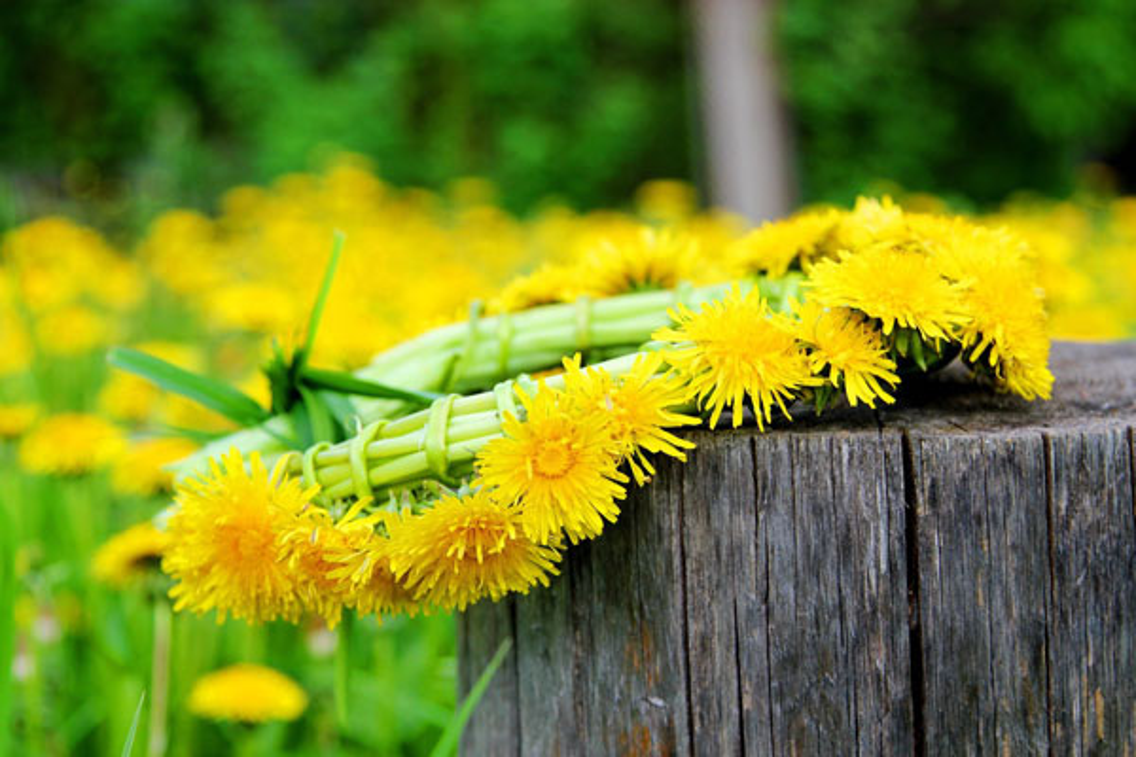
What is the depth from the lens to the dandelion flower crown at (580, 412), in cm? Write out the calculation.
Opposite edges: (174, 465), (1051, 342)
Physical size across the line of sight ≈ 24.0 cm
Size in the image = √((1051 − 174)² + (465 − 342)²) = 886 px
Focal length ≈ 2640 px
Depth = focal length × physical size / size in the image = 2640 × 24.0 / 886 = 71.5 cm
